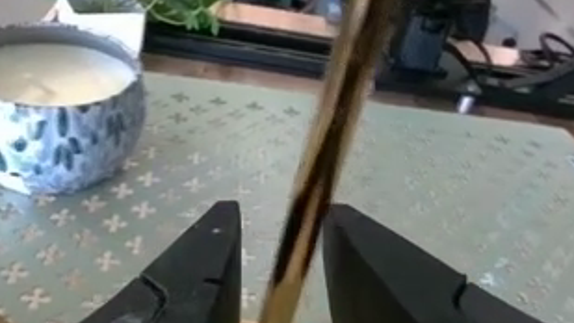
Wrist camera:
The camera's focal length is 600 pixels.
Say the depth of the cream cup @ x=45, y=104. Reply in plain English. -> 7.0 inches, roughly.
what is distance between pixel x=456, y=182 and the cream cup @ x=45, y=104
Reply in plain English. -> 6.1 inches
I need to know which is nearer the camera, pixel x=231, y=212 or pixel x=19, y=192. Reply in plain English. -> Pixel x=231, y=212 sits closer.
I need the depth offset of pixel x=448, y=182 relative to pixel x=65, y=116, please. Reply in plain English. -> About 2.8 inches.
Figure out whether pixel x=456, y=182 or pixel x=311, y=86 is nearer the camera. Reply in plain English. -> It's pixel x=456, y=182.
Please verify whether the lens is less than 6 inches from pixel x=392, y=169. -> no
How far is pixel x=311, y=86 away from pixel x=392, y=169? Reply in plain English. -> Roughly 15.7 inches.
